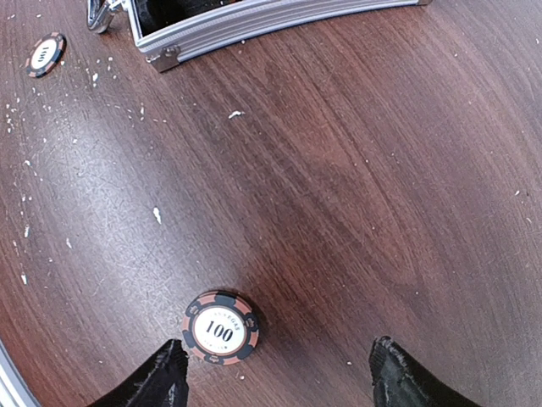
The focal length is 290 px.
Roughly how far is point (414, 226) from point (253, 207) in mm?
90

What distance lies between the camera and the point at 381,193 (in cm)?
14.9

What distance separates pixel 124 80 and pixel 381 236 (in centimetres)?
17.8

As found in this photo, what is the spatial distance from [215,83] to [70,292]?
15.4cm

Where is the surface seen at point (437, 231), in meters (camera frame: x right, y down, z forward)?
(0.094, 0.017, 0.148)

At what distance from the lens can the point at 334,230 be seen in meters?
0.15

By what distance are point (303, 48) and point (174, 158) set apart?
3.88 inches

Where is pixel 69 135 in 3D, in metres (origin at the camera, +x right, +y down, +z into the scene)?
(-0.131, -0.042, 0.147)

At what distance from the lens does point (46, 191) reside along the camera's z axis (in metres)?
0.14

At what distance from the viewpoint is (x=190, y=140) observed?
0.15 metres

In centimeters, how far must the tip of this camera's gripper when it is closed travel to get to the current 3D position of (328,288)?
5.9

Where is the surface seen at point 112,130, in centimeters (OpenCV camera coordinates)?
(-9.7, -4.3, 14.8)

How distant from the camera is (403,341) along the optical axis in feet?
0.47

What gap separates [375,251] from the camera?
146 millimetres

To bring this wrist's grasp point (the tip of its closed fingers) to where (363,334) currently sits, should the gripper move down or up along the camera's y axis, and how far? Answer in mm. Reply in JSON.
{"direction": "down", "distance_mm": 18}

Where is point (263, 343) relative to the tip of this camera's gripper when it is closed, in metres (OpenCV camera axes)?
(-0.008, 0.021, 0.048)

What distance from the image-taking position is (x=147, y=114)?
0.490ft

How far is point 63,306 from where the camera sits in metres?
0.14

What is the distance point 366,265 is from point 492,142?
0.406 feet

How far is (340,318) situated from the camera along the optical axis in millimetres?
143

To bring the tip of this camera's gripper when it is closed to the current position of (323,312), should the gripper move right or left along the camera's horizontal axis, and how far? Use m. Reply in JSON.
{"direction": "right", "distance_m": 0.024}

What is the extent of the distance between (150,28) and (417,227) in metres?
0.18
